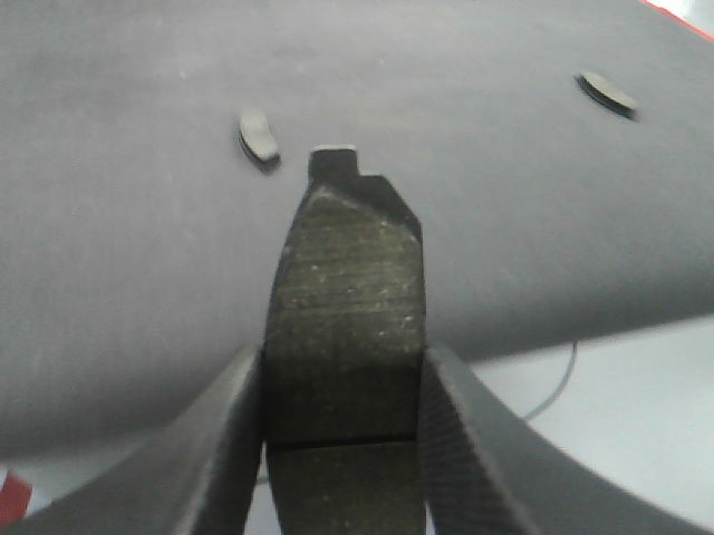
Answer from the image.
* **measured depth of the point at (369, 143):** 62.9 cm.
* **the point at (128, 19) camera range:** 82.0 cm.
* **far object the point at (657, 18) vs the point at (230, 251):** The point at (657, 18).
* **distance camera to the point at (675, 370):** 156.4 cm.
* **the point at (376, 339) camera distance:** 11.4 cm.
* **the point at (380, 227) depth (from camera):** 11.9 cm.
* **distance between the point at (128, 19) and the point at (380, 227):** 84.0 cm.
